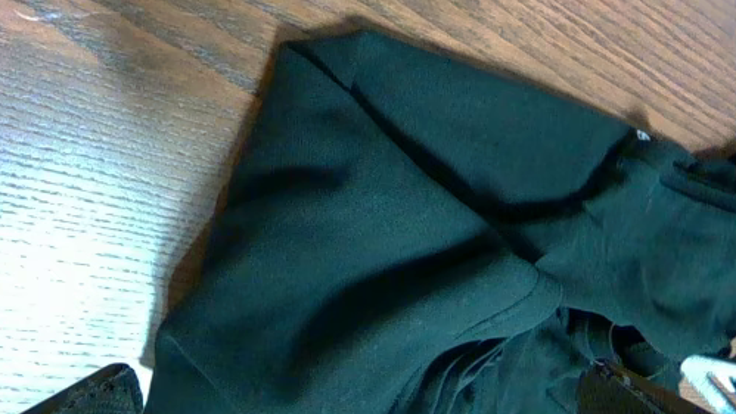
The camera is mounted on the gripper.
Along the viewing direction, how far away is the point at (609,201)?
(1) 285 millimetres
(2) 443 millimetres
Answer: (1) 285 millimetres
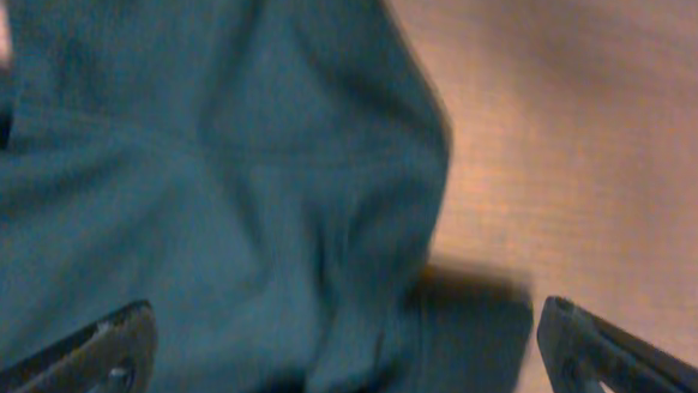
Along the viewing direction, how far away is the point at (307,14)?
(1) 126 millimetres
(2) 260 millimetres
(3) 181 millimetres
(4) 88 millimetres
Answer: (3) 181 millimetres
